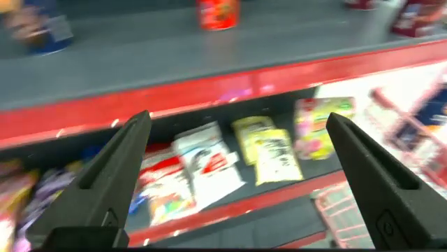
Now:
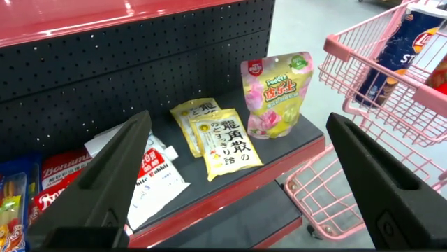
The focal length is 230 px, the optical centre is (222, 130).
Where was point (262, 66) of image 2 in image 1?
[314, 104]
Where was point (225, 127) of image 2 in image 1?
[276, 145]
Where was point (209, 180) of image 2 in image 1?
[257, 185]
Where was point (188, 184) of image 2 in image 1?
[244, 183]
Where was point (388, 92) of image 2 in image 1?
[418, 142]
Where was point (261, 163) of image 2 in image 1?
[301, 178]
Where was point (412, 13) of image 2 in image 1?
out of view
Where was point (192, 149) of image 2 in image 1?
[245, 158]
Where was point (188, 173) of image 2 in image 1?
[245, 174]
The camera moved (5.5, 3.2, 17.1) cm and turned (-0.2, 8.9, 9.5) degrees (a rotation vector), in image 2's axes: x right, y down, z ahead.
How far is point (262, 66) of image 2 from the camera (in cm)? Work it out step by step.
In image 1: (314, 104)
Lens distortion: small
With the camera's turn undone = (314, 104) rotated by (0.2, -8.9, -9.5) degrees = (270, 93)
Disparity in y = 93 - 66 = 27 px
Pixels from centre = 93 - 130 = -37 px
Depth = (focal length · move down - pixels from centre · move ahead) / disparity = (230 · 3.2 - (-37) · 17.1) / 27 = (736 - (-632.7)) / 27 = 1368.7 / 27 = 50.7 cm
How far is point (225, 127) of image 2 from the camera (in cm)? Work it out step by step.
In image 1: (276, 145)
Lens distortion: small
With the camera's turn undone = (276, 145) rotated by (0.2, -8.9, -9.5) degrees = (241, 138)
Disparity in x = 241 - 225 = 16 px
Pixels from centre = 241 - 222 = 19 px
Depth = (focal length · move right - pixels from centre · move ahead) / disparity = (230 · 5.5 - 19 · 17.1) / 16 = (1265 - 324.9) / 16 = 940.1 / 16 = 58.8 cm
